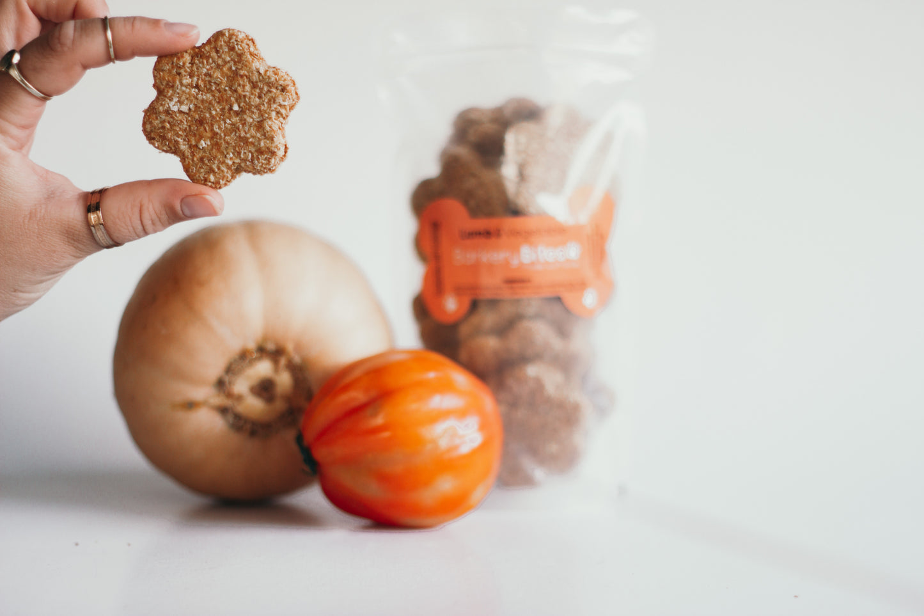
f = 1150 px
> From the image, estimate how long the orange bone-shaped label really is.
It comes to about 7.5 cm.
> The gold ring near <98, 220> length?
Roughly 2.0 cm.
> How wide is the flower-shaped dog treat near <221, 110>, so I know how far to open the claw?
Looks like 5.1 cm.
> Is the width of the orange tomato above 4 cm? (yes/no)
yes
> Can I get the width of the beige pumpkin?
Maybe 10.8 cm.
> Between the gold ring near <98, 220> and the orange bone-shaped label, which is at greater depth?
I'd go with the orange bone-shaped label.
